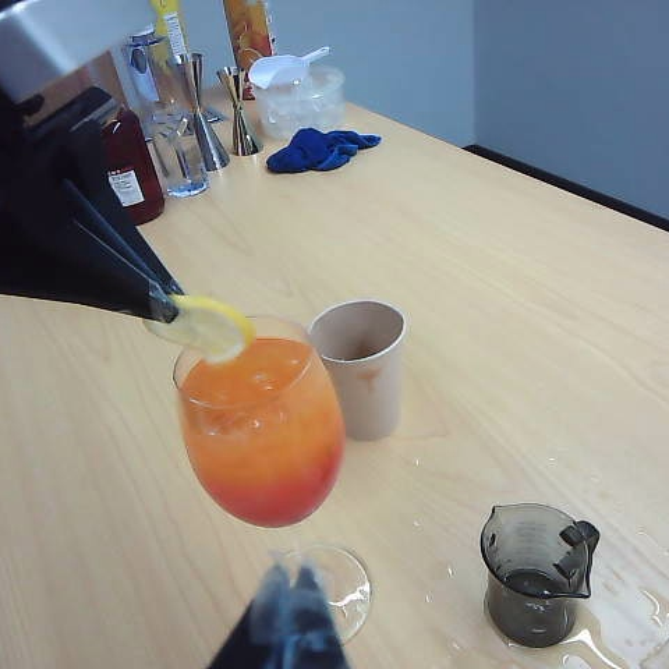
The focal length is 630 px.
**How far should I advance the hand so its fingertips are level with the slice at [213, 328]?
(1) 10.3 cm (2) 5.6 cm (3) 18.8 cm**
(3) 18.8 cm

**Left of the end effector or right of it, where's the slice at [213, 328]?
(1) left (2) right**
(1) left

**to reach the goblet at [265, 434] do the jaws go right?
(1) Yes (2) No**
(2) No

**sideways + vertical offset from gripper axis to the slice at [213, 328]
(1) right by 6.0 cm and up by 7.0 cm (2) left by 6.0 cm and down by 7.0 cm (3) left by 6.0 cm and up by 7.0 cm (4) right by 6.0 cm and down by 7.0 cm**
(2) left by 6.0 cm and down by 7.0 cm

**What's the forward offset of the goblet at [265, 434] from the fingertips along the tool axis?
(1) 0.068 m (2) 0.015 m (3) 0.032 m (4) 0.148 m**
(4) 0.148 m

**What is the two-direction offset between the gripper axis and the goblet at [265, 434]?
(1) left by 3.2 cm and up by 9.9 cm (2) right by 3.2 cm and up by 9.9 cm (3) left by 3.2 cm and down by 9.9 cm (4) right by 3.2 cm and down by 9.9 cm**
(3) left by 3.2 cm and down by 9.9 cm

